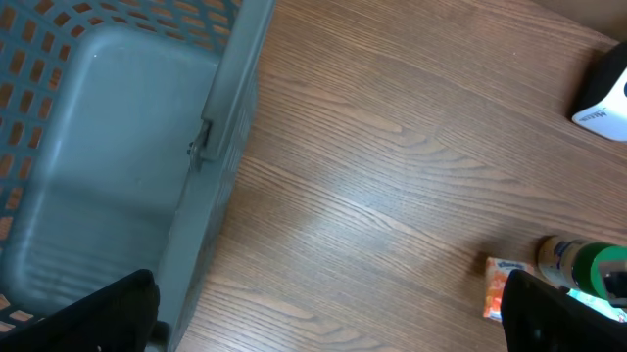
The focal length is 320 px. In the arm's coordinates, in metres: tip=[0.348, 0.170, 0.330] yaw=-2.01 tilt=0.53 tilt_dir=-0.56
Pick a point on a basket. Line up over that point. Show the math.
Basket: pixel (129, 71)
Where the gripper would land: (295, 218)
Gap right in the image ≈ -0.217 m
Gap up in the image ≈ 0.186 m
Image right, in the arm's axes = (cos(yaw), sin(yaw)) = (cos(-2.01), sin(-2.01)) = (-0.425, -0.905)
Image up, in the arm's axes = (-sin(yaw), cos(yaw)) = (0.905, -0.425)
Move = gap right × image right + gap up × image up = -0.217 × (-0.425, -0.905) + 0.186 × (0.905, -0.425) = (0.261, 0.117) m
New position = tip + move = (0.348, 0.170) + (0.261, 0.117) = (0.609, 0.287) m
Length of the move = √(0.261² + 0.117²) = 0.286 m
Already lined up (within 0.02 m)? 0.286 ≥ 0.02, so no
